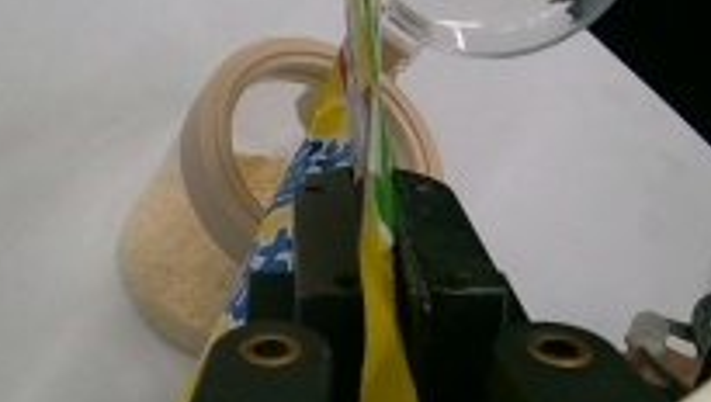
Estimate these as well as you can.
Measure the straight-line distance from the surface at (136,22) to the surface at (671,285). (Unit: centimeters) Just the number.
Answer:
30.4
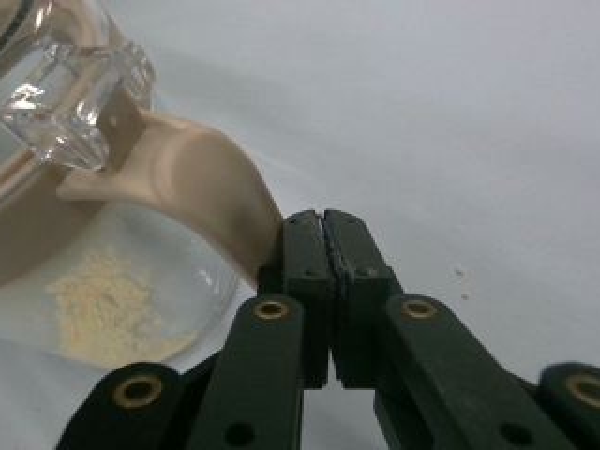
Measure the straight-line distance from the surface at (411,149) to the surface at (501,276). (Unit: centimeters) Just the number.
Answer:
6.1
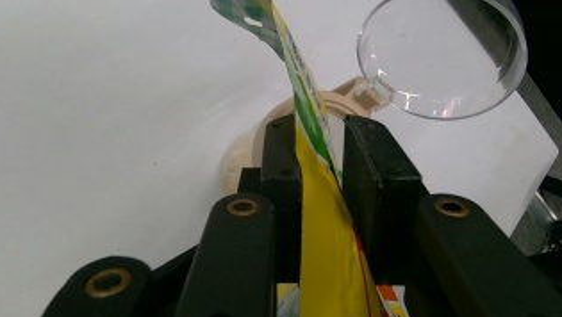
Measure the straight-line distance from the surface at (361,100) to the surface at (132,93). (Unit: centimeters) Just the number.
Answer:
15.8
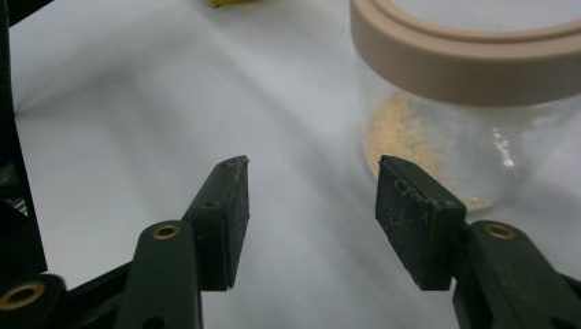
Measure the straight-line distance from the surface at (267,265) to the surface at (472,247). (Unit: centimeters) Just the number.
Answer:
10.0
